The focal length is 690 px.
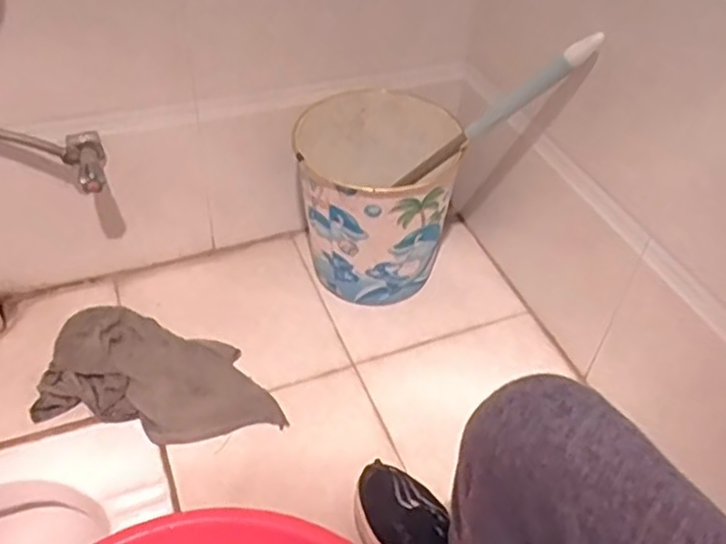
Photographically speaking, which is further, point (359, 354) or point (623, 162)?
point (359, 354)

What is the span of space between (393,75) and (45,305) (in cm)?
71.8

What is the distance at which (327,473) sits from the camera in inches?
36.47

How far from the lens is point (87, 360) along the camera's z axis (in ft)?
3.228

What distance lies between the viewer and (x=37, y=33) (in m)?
0.863

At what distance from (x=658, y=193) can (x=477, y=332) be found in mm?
385

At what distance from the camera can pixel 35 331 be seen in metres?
1.083

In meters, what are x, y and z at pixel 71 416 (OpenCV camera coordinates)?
(-0.407, 0.201, 0.968)

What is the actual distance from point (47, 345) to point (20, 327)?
0.224 ft

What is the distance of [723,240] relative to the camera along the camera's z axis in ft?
2.477

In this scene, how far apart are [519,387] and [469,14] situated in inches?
30.78

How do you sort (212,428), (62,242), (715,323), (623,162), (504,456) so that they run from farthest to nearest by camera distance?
(62,242) → (212,428) → (623,162) → (715,323) → (504,456)

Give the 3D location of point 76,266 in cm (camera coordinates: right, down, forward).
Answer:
(-47.0, -1.0, 114.0)

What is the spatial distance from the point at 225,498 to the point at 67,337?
0.364 m

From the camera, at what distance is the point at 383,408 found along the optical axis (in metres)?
1.000

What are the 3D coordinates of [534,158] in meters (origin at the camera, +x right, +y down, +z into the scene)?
(0.256, -0.169, 1.035)

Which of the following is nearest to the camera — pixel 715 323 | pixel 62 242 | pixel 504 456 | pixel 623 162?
pixel 504 456

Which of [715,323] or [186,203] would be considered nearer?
[715,323]

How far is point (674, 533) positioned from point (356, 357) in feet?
2.366

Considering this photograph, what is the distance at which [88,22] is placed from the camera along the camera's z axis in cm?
87.7

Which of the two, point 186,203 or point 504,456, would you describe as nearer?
point 504,456

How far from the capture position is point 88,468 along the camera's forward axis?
3.047ft

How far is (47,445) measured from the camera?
939mm
